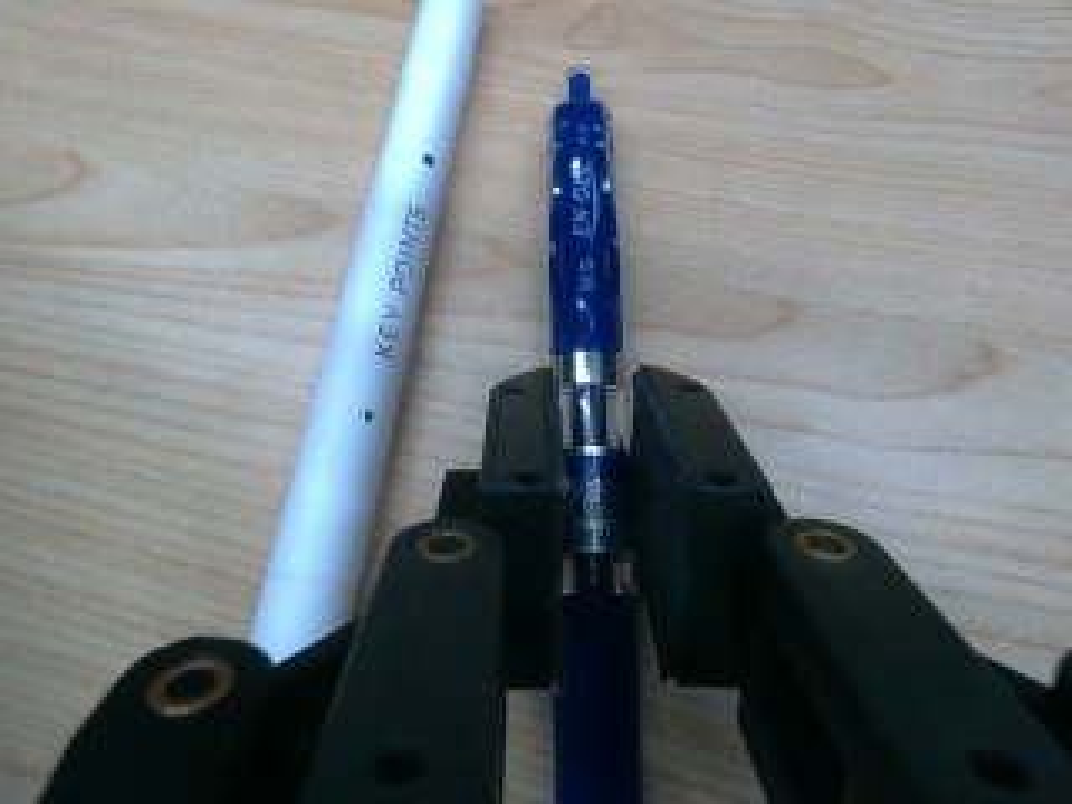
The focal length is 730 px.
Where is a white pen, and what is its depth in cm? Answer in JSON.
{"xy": [326, 514], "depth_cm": 10.1}
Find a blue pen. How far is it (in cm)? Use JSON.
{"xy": [597, 695], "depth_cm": 8.1}
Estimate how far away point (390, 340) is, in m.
0.112
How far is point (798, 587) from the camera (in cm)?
6.5
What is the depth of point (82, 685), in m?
0.104
